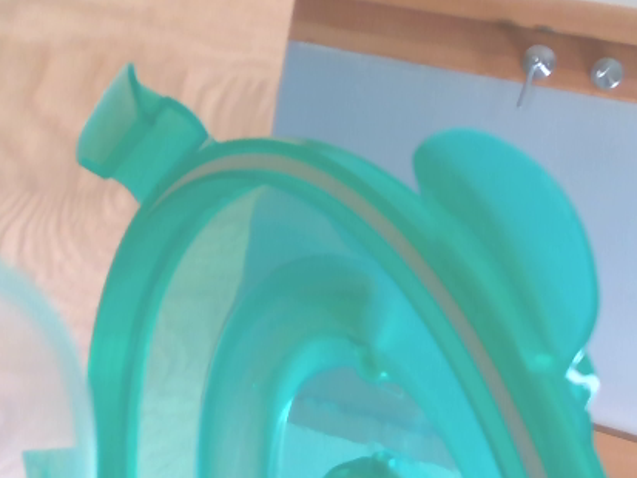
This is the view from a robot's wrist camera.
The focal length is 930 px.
Estimate the real-world distance between point <111, 63> and point <343, 16>.
1) 1.88 m 2) 1.07 m
1)
What distance is point <529, 22> from the camera at?
1) 1.97 m 2) 1.29 m 3) 3.01 m
1)
Tell me the distance from the viewpoint to point <337, 45>.
1) 5.58 m 2) 2.15 m 3) 1.34 m 4) 3.47 m
2)
is point <111, 63> behind point <502, 25> depth-wise
1) Yes 2) No
2)
What depth does the camera see point <636, 94> at?
1) 1.15 m 2) 0.70 m 3) 1.91 m 4) 3.17 m
3)
Who's farther from the camera here, point <343, 16> or point <39, 358>?
1) point <39, 358> 2) point <343, 16>
2)
What's the 3D distance point <502, 25> to point <529, 22>?
1) 0.12 m 2) 0.07 m
2)
